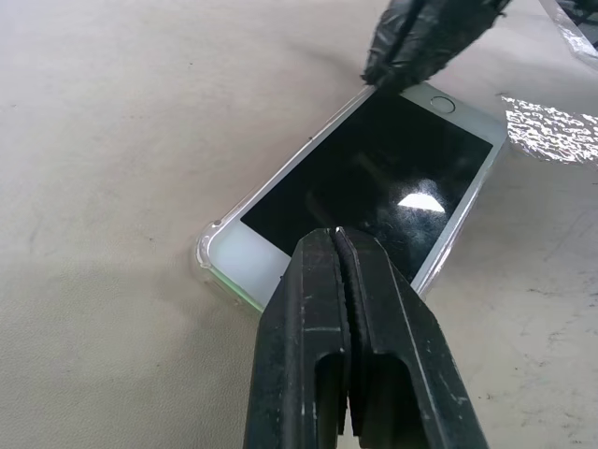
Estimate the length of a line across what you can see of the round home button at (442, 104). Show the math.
Physical size ≈ 1.2 cm
Edges: (429, 100), (454, 108)
Apparent size = √((454 − 429)² + (108 − 100)²) = 26 px
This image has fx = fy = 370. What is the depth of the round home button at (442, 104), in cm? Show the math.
Depth = focal length × physical size / apparent size = 370 × 1.2 / 26 = 17.1 cm
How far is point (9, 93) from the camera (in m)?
0.122
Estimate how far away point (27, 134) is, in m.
0.114
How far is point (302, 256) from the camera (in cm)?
8.3
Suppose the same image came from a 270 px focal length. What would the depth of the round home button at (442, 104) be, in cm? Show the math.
Depth = focal length × physical size / apparent size = 270 × 1.2 / 26 = 12.5 cm
